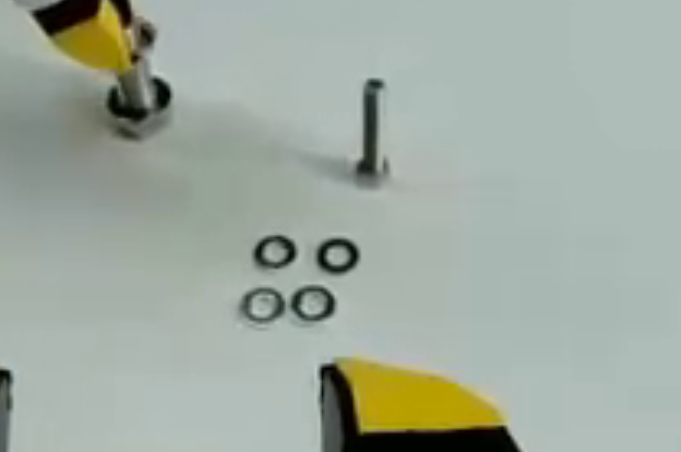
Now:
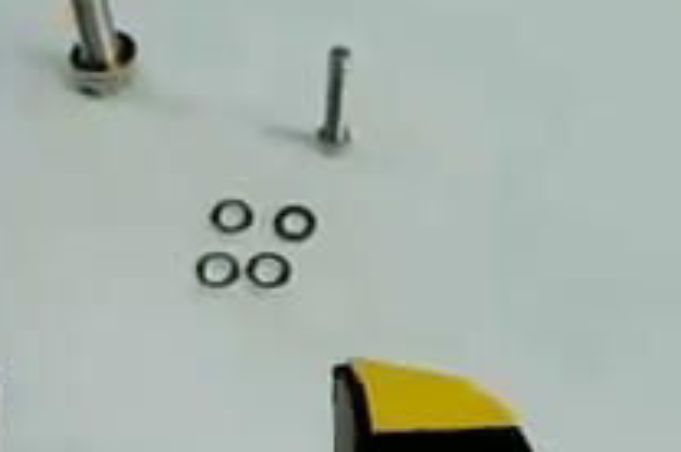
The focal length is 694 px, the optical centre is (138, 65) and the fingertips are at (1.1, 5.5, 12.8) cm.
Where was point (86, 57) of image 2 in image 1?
[124, 102]
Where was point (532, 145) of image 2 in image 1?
[569, 165]
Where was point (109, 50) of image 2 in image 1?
[146, 95]
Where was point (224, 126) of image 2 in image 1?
[263, 163]
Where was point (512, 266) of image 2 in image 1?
[553, 288]
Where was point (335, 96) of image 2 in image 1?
[372, 128]
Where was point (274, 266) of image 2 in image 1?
[319, 300]
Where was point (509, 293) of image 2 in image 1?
[550, 315]
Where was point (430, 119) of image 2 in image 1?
[467, 145]
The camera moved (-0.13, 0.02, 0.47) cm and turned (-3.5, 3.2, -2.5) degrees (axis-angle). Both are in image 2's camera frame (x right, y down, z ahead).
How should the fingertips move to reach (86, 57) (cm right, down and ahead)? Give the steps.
Match in image 1: (124, 102)
Lens distortion: small
Without the rotation = (124, 102) rotated by (3.5, -3.2, 2.5) degrees = (85, 58)
Disparity in x = 85 - 86 = -1 px, too small to triangulate
Estimated depth ≈ 36.5 cm
Right of the camera = (x - centre x) * depth / focal length = (86 - 138) * 36.5 / 694 = -2.7 cm
Down from the camera = (y - centre y) * depth / focal length = (57 - 65) * 36.5 / 694 = -0.4 cm
From the fingertips = (right, down, depth) - fingertips = (-2.7, -0.4, 36.5) - (1.1, 5.5, 12.8) = (-3.8, -5.9, 23.7) cm
Would closing now pinch that exact spot? no
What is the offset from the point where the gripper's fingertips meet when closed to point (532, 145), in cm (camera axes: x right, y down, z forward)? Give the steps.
Match in image 1: (569, 165)
Lens distortion: too large to triangulate
Estimated depth ≈ 30.3 cm
Right of the camera ≈ 19.5 cm
Down from the camera ≈ 4.0 cm
From the fingertips = (right, down, depth) - fingertips = (19.5, 4.0, 30.3) - (1.1, 5.5, 12.8) = (18.4, -1.5, 17.5) cm
Would closing now pinch that exact spot? no
